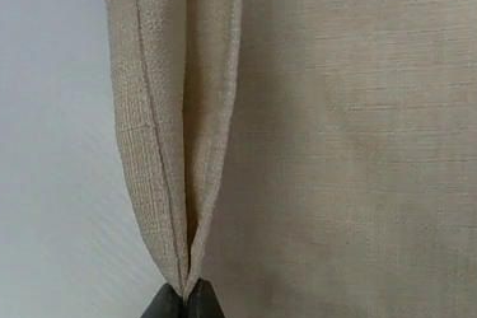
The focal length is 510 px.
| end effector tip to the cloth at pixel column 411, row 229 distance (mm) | 68 |
